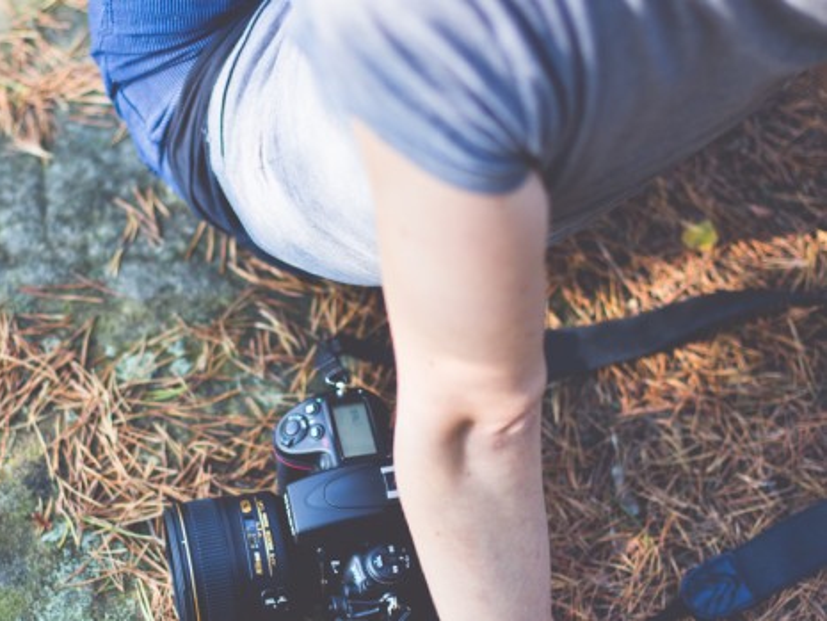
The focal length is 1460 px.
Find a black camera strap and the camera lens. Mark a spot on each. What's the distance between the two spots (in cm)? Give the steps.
Black camera strap: pixel (607, 333), depth ≈ 104.9 cm
Camera lens: pixel (230, 559), depth ≈ 90.3 cm
Difference across the image ≈ 29.6 cm
Depth difference = 104.9 - 90.3 = 14.6 cm
Total distance = sqrt(difference across the image^2 + depth difference^2) = sqrt(29.6^2 + 14.6^2) = 33.0 cm
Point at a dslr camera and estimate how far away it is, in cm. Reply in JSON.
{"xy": [306, 529], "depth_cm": 88.7}
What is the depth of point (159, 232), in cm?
110.2
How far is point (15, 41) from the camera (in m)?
1.188
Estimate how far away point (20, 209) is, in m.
1.103
